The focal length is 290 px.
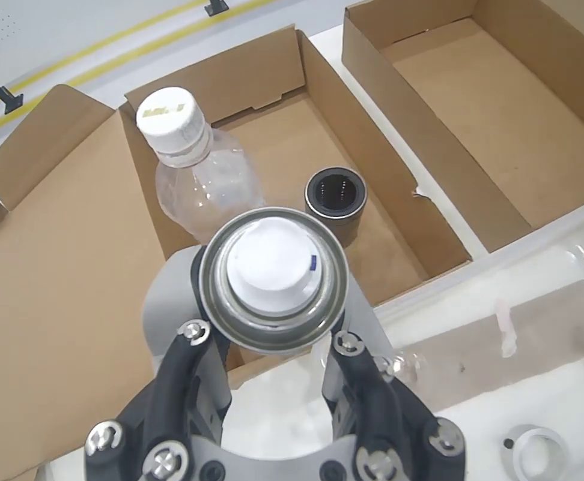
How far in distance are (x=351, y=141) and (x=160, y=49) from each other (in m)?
2.026

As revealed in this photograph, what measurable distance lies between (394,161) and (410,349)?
16.9 centimetres

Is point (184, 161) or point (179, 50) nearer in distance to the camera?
point (184, 161)

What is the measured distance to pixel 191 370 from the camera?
78 mm

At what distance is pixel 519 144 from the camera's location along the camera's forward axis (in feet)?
1.098

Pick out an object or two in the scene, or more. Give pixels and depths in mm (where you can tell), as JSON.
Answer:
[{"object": "black cylindrical bearing", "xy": [336, 194], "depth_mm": 260}, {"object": "white cap", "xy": [273, 285], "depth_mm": 83}, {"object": "metal ring", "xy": [537, 460]}]

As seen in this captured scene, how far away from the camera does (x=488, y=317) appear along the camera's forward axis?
26.3 cm

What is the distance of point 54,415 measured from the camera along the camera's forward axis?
220mm

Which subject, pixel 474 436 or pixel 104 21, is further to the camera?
pixel 104 21

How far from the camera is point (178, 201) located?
0.553 ft

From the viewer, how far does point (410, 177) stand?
25.6 cm

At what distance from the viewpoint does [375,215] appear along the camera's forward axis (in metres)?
0.311

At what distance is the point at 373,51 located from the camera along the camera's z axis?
322 mm

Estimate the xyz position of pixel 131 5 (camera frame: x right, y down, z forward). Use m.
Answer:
(-0.979, -1.450, 1.742)

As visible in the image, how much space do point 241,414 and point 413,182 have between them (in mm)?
253

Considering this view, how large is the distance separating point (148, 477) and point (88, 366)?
0.781 feet

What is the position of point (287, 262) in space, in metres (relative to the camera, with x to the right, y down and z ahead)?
(-0.001, 0.007, 0.085)

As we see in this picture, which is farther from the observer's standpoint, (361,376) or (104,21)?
(104,21)
